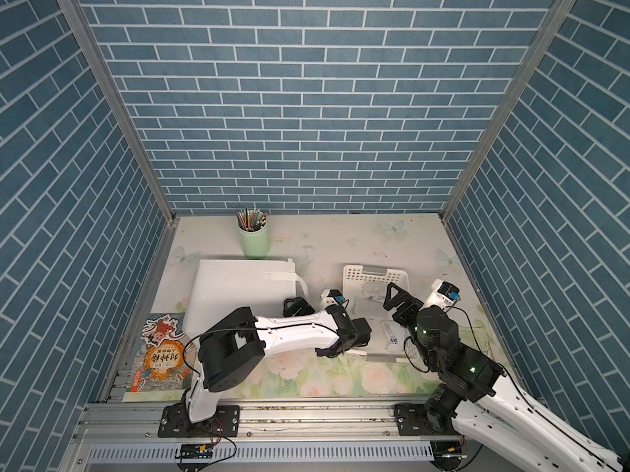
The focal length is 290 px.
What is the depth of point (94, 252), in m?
0.80
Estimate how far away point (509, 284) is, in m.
0.91
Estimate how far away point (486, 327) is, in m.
0.93
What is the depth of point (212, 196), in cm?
120.5
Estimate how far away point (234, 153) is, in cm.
104.7
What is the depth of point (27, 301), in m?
0.60
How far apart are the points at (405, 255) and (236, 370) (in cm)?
84.6
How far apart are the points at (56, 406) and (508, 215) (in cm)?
133.2
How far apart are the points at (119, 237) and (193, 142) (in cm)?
40.1
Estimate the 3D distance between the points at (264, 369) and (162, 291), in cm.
46.9
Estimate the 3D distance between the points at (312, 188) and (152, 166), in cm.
61.2
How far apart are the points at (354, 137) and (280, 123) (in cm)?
25.8
